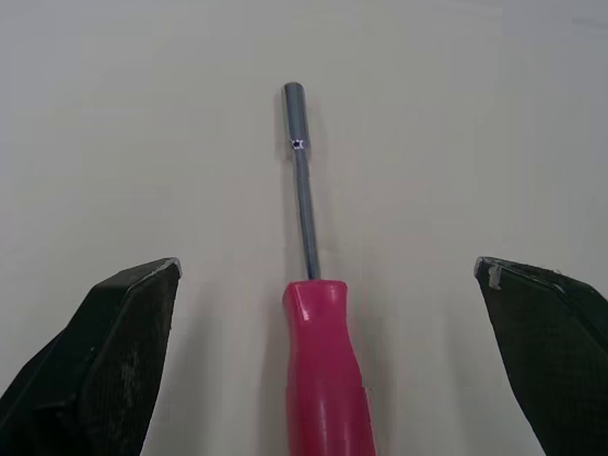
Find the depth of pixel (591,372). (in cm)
7 centimetres
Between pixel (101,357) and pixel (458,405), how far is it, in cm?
10 centimetres
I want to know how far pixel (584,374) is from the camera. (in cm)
7 centimetres
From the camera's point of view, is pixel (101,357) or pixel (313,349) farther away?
pixel (313,349)
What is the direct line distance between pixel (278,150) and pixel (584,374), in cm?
12 centimetres
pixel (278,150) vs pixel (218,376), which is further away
pixel (278,150)
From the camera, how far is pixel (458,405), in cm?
12 centimetres
